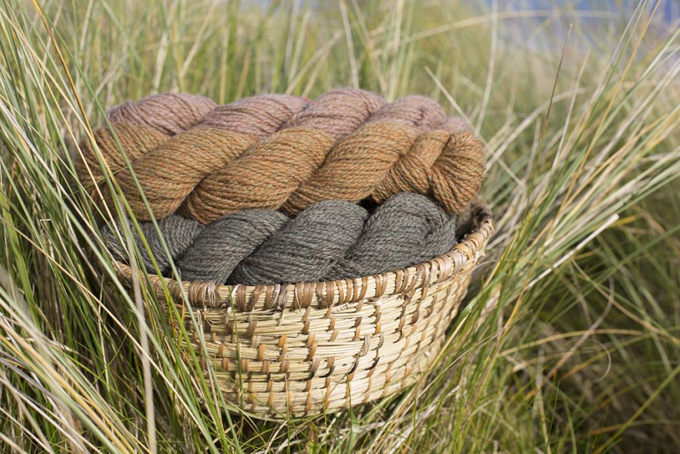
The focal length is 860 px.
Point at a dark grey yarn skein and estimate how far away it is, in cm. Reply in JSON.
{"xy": [303, 241], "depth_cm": 54.2}
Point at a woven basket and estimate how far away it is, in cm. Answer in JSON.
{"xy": [327, 331], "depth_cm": 55.5}
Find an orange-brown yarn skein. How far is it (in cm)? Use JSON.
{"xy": [286, 157], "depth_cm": 56.6}
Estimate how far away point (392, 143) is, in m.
0.581
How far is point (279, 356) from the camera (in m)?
0.559
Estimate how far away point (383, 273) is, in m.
0.555
